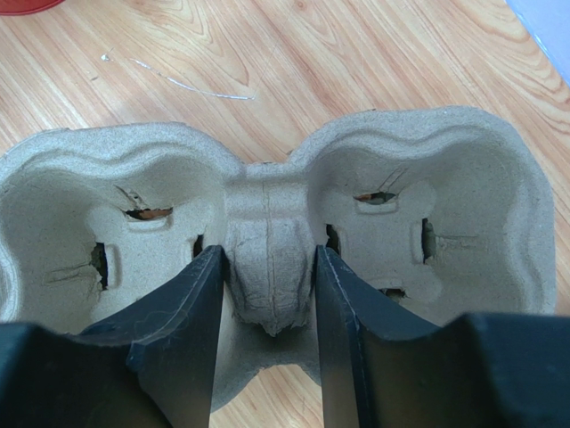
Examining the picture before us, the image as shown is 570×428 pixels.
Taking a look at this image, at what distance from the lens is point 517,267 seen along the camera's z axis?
14.4cm

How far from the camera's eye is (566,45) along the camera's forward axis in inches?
8.51

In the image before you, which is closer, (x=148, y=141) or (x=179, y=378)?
(x=179, y=378)

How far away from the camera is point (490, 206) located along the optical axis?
5.97 inches

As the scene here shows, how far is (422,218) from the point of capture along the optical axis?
0.578 feet

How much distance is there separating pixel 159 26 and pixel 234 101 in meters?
0.06

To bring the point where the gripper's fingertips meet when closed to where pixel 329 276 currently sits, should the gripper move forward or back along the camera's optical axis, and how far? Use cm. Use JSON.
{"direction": "back", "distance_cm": 3.9}

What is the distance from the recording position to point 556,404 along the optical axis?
0.100 ft

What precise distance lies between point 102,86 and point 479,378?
225 mm

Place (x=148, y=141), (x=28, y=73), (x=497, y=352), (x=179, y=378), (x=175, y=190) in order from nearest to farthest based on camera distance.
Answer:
(x=497, y=352), (x=179, y=378), (x=148, y=141), (x=175, y=190), (x=28, y=73)

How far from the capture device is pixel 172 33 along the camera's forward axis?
0.687 feet

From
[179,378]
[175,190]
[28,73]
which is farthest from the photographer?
[28,73]

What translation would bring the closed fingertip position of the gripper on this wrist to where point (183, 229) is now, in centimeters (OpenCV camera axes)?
(-3.8, -1.0, 2.2)

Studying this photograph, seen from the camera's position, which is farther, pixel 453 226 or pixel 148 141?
pixel 453 226

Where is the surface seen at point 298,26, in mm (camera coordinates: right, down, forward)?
(8, -106, 216)

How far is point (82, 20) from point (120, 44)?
2.4 centimetres

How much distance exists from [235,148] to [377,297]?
14.1 cm

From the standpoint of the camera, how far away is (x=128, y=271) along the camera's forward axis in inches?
6.72

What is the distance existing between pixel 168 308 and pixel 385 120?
0.10 m

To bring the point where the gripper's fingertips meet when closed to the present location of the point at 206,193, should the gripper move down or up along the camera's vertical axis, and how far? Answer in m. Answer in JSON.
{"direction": "up", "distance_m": 0.025}

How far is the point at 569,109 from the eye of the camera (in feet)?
0.76

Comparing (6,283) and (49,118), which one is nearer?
(6,283)

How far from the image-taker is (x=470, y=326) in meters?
0.04

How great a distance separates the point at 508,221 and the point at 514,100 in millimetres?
120

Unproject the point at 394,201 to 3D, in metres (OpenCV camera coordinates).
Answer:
(0.049, -0.006, 0.175)

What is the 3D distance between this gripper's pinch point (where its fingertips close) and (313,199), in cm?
2.9

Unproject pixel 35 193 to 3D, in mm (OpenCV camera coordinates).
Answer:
(-95, -8, 140)
